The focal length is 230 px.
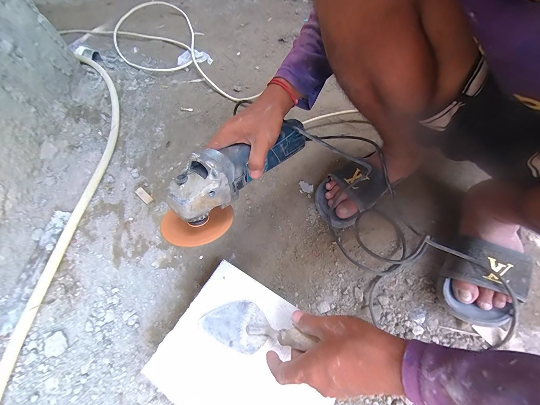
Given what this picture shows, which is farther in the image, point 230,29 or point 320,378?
point 230,29

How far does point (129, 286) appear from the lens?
470 mm

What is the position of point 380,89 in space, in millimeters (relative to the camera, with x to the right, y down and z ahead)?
(135, -138, 285)

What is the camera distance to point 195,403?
1.074ft

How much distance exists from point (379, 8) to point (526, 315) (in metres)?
0.53

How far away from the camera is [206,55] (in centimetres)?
85.5

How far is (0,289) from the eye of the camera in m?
0.46

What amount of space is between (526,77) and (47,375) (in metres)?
0.72

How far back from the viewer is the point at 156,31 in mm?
927

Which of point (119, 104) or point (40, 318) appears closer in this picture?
point (40, 318)

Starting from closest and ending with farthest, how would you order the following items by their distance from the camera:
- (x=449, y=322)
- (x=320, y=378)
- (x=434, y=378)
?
1. (x=434, y=378)
2. (x=320, y=378)
3. (x=449, y=322)

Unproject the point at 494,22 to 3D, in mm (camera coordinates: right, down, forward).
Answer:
(148, -119, 154)

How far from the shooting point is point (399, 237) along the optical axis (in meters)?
0.47

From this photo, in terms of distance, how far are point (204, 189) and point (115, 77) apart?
0.76 metres

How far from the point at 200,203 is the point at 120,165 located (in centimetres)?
46.3

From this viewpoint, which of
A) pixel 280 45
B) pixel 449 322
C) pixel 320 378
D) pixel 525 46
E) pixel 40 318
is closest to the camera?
pixel 525 46

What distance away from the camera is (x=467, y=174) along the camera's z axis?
0.52m

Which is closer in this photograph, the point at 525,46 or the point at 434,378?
the point at 525,46

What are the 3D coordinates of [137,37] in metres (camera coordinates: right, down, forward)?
(-0.529, -0.658, 0.929)

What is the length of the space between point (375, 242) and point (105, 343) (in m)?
0.55

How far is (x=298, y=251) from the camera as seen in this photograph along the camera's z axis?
471 mm

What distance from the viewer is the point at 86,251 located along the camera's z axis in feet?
1.68

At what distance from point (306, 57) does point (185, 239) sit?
311 mm
